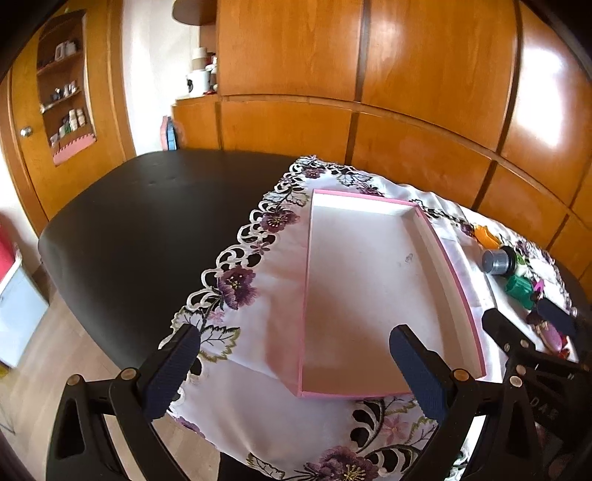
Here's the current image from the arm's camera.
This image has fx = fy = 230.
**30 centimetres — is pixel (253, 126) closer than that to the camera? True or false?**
False.

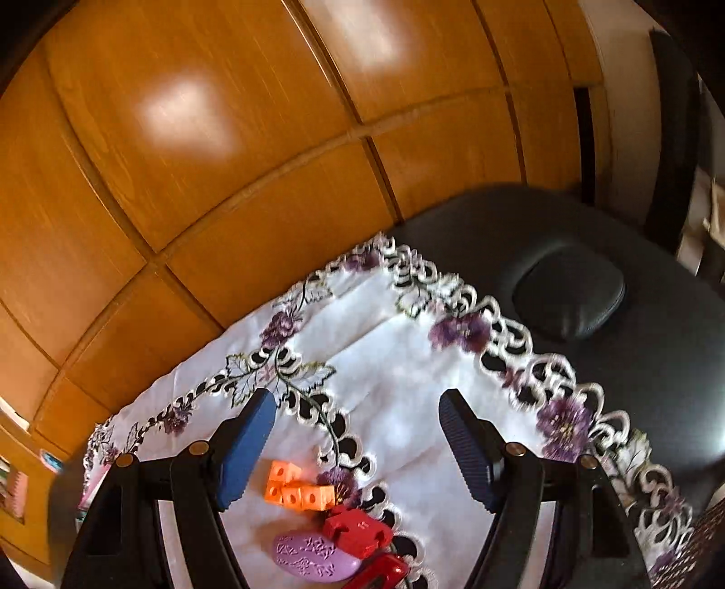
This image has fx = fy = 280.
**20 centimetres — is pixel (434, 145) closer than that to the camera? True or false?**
False.

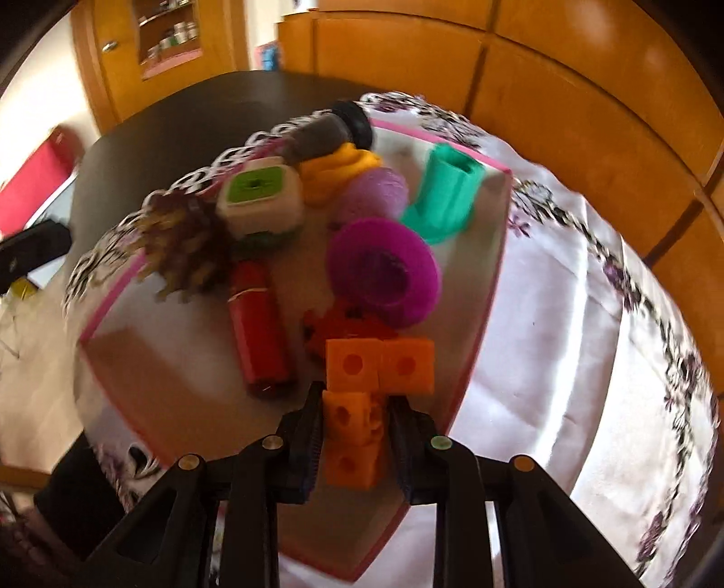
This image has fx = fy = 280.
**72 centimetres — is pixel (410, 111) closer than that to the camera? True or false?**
True.

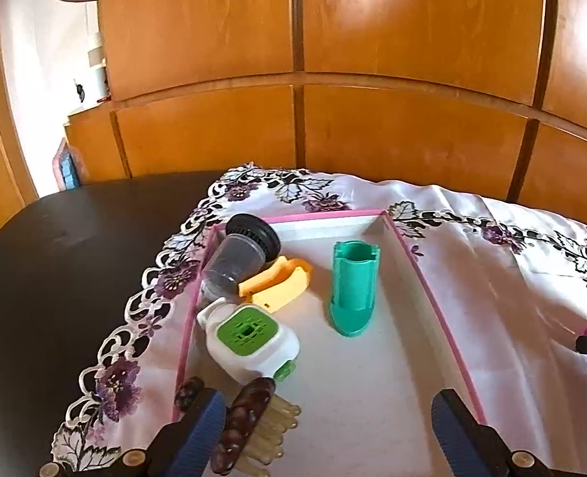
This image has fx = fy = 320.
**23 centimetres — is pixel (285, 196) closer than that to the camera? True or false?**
False.

